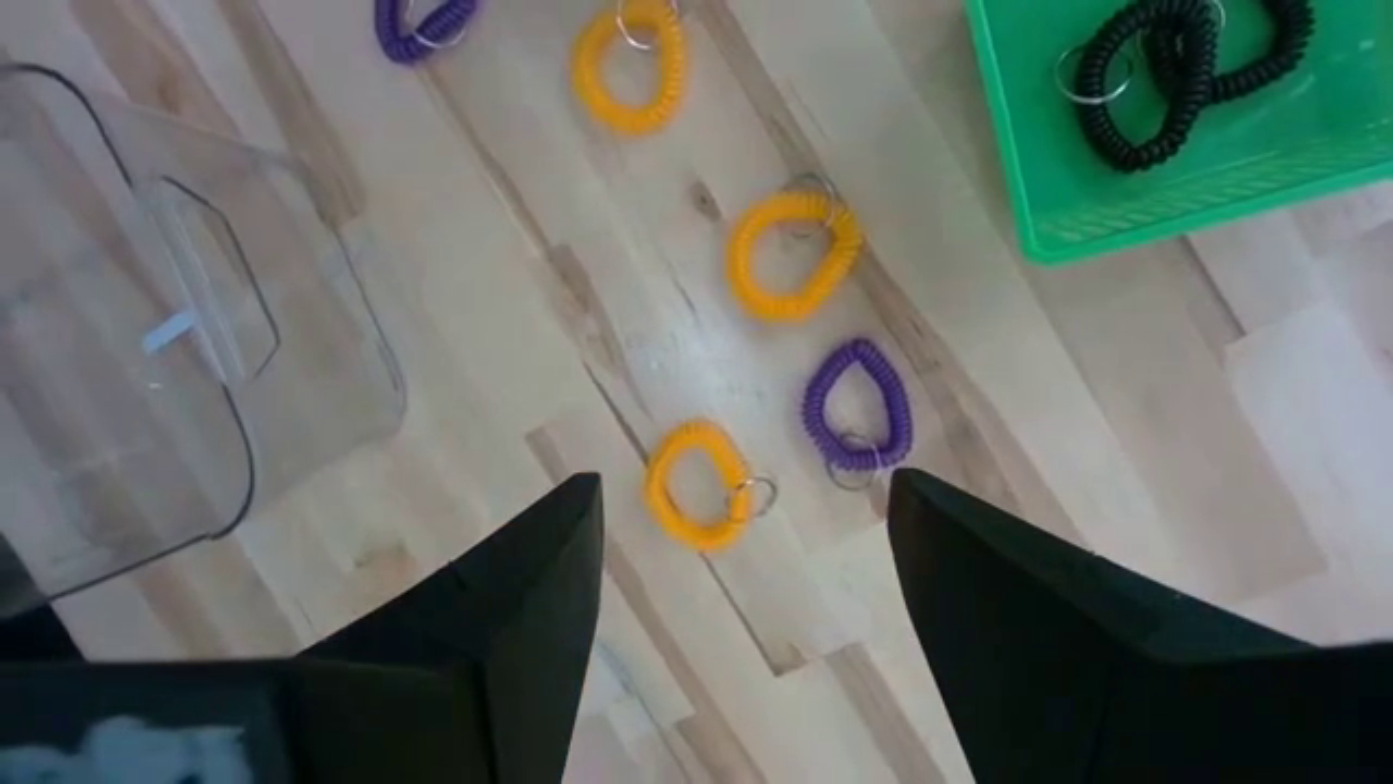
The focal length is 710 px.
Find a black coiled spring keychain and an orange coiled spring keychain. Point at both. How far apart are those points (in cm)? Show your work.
Black coiled spring keychain: at (1178, 33), depth ≈ 24.0 cm
Orange coiled spring keychain: at (597, 35), depth ≈ 29.2 cm
Gap in the image plane ≈ 20.7 cm
Depth gap = 29.2 − 24.0 = 5.2 cm
Straight-line distance = √(gap in the image plane² + depth gap²) = √(20.7² + 5.2²) = 21.3 cm
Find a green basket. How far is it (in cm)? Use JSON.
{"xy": [1289, 144], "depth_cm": 24.8}
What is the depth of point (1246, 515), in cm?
27.5
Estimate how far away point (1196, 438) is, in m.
0.274
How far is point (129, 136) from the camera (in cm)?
23.5
